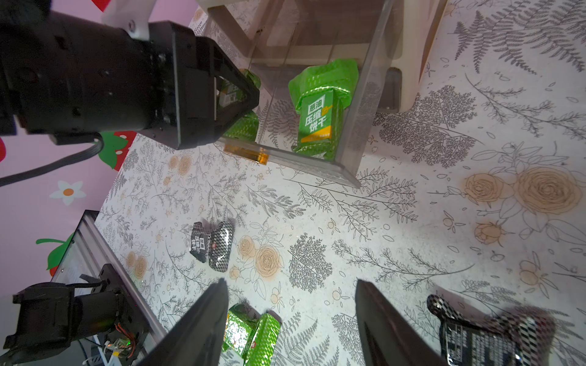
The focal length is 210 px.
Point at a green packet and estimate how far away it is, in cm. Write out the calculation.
Location: (263, 342)
Edge pixels: (252, 338), (275, 344)
Size in pixels = √((275 - 252)² + (344 - 338)²) = 24 px
Real size ≈ 2.9 cm
Distance = focal length · real size / size in pixels = 210 · 2.9 / 24 = 25.4 cm
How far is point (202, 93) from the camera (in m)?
0.133
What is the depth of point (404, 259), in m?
0.211
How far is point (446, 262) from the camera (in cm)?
19.5
